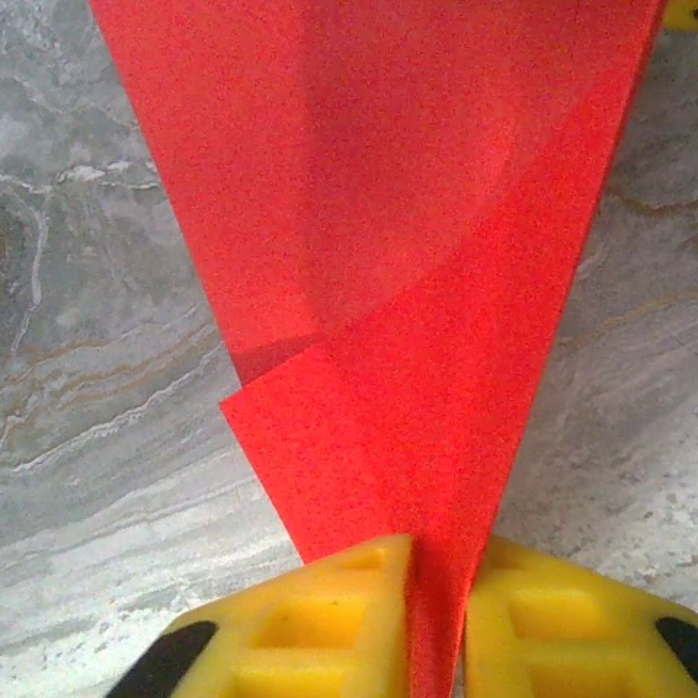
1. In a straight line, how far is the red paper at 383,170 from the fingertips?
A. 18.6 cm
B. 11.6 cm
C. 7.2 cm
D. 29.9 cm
C. 7.2 cm
